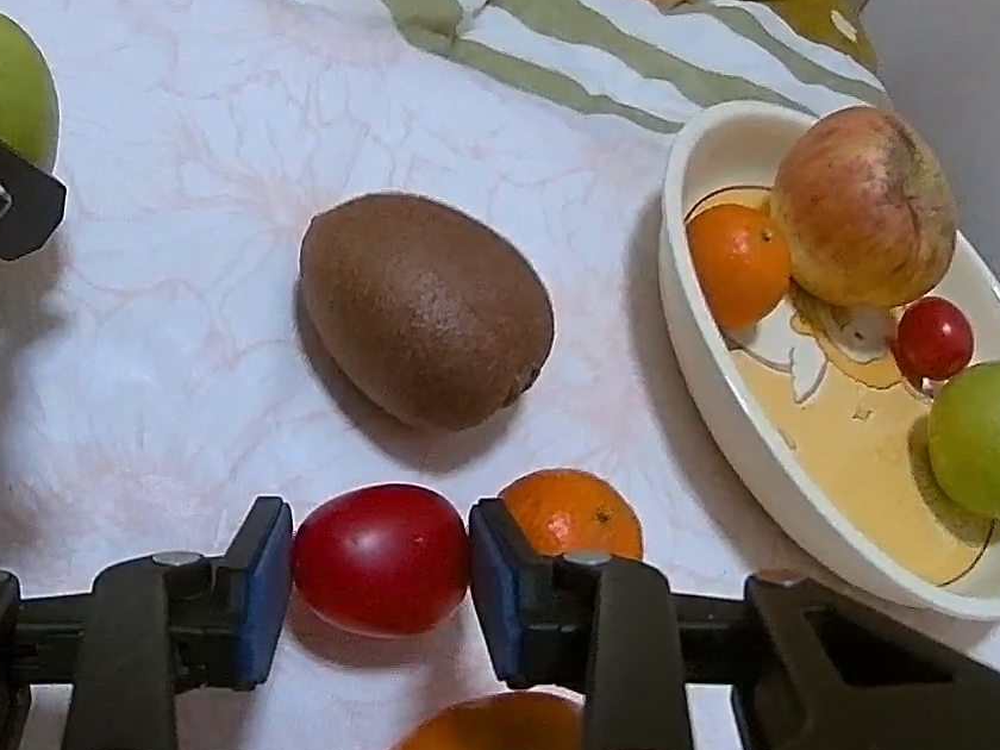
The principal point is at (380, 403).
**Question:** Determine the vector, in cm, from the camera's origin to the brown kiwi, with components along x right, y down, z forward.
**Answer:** (1.1, -0.2, 18.9)

